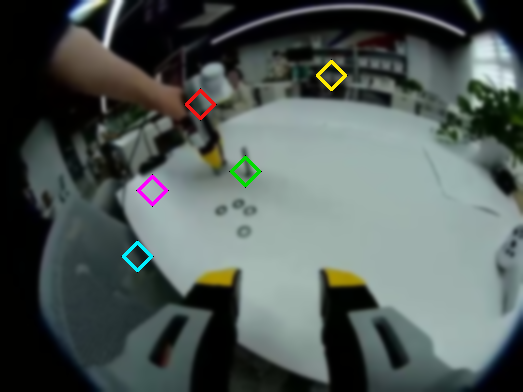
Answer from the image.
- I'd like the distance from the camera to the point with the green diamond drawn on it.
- approx. 35.2 centimeters
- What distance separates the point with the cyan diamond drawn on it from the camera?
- approx. 21.2 centimeters
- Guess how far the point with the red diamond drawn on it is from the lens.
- approx. 23.7 centimeters
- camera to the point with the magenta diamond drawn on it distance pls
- approx. 36.1 centimeters
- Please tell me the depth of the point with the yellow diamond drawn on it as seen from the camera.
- approx. 394.8 centimeters
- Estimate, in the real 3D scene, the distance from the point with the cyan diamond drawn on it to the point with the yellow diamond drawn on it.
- approx. 555.3 centimeters
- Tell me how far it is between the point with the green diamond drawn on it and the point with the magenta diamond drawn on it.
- approx. 25.2 centimeters
